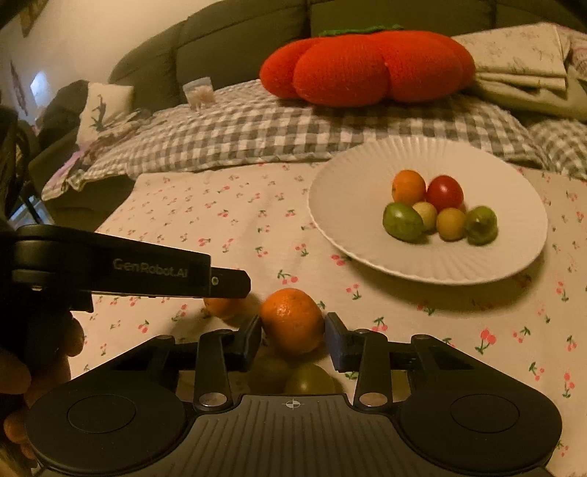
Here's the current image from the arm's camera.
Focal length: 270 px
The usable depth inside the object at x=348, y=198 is 37 mm.
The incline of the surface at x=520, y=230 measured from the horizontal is 28°.
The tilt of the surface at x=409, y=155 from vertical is 60°.
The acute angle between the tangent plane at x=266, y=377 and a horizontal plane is 27°.
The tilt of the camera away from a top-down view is 50°.
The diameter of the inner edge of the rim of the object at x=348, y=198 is 196 mm.
